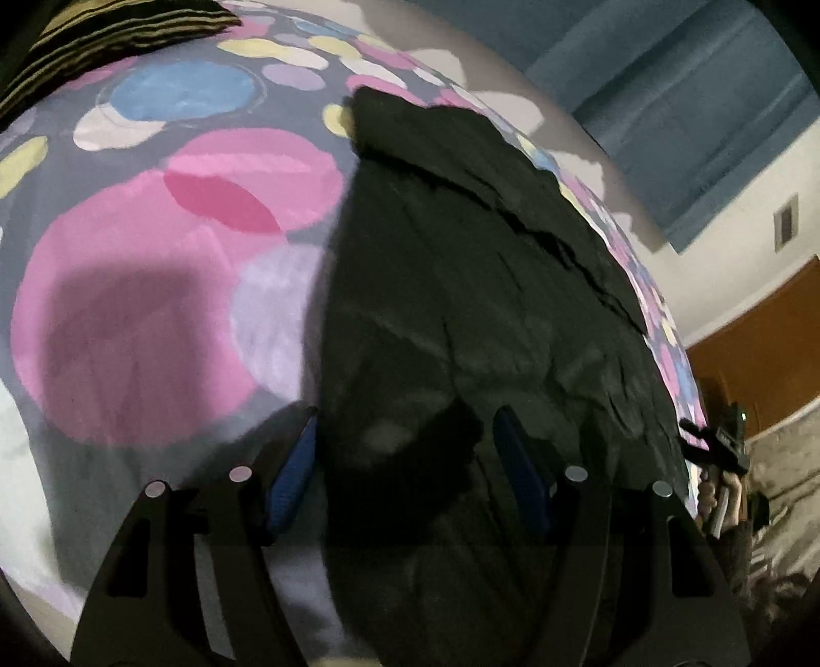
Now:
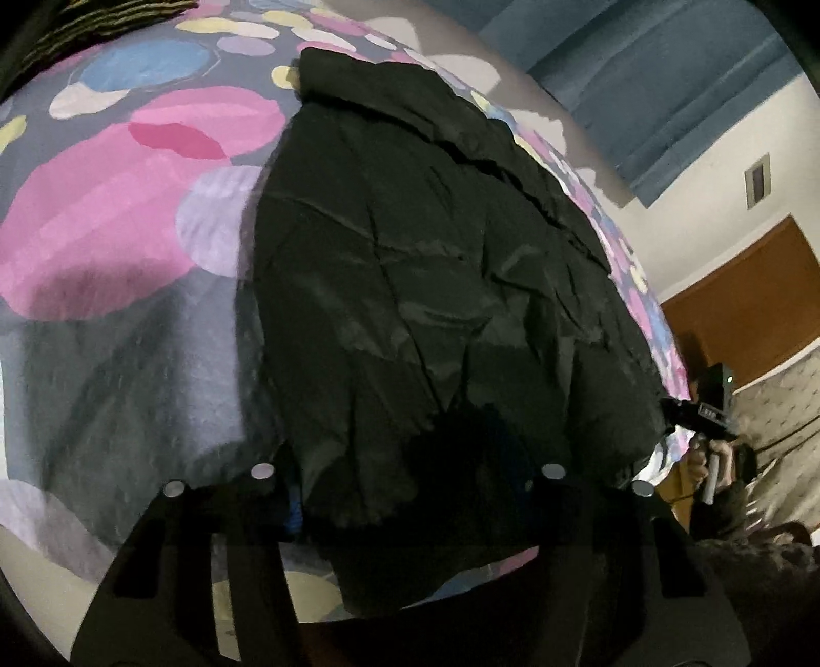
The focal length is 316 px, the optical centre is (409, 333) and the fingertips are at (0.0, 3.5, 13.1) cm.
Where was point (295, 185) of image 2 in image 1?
[364, 291]
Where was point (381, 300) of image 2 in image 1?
[457, 438]
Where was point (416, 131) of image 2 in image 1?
[478, 199]
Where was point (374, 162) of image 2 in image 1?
[443, 251]
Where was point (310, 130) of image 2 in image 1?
[373, 204]
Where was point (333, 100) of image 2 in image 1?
[393, 160]
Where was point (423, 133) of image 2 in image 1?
[484, 201]
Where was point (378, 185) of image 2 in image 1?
[450, 286]
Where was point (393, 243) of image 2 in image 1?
[469, 364]
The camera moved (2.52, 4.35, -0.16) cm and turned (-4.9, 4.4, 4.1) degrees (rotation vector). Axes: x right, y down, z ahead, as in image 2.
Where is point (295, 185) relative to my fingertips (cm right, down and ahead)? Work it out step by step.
Match in image 1: (364, 291)
Lens distortion: too large to triangulate
Depth ≈ 14.3 cm
Right of the camera ≈ -5.9 cm
Down from the camera ≈ -7.7 cm
Offset = (right, down, depth) − fingertips = (-5.9, -7.7, 14.3) − (0.0, 3.5, 13.1) = (-5.9, -11.2, 1.2) cm
Between the fingers? no
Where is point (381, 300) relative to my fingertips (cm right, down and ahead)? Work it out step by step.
Match in image 1: (457, 438)
Lens distortion: small
Without the rotation = (457, 438) rotated by (4.9, -4.4, -4.1) degrees = (438, 405)
Disparity in y = 405 − 300 = 105 px
Pixels from centre = 405 − 333 = 72 px
Depth = (focal length × move down − pixels from centre × move ahead) ÷ disparity = (316 × 4.35 − 72 × (-0.16)) ÷ 105 = (1374.6 − (-11.52)) ÷ 105 = 1386.12 ÷ 105 = 13.2 cm
Right of the camera = (x − centre x) × depth ÷ focal length = (381 − 409) × 13.2 ÷ 316 = -1.2 cm
Down from the camera = (y − centre y) × depth ÷ focal length = (300 − 333) × 13.2 ÷ 316 = -1.4 cm
Offset = (right, down, depth) − fingertips = (-1.2, -1.4, 13.2) − (0.0, 3.5, 13.1) = (-1.2, -4.9, 0.1) cm
Between the fingers? no
